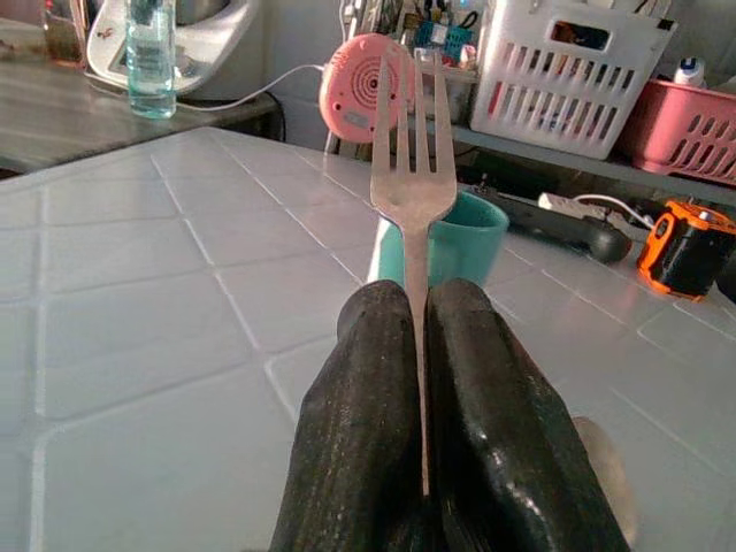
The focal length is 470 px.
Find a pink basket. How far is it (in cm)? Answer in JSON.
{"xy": [690, 121], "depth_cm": 65.0}
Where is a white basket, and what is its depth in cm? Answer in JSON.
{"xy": [569, 76], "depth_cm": 65.2}
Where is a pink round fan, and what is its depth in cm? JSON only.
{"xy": [358, 85], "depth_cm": 66.5}
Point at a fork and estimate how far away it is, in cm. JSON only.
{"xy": [414, 200], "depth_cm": 12.3}
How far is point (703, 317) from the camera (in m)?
0.465
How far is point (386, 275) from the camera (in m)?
0.295
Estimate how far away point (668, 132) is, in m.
0.666
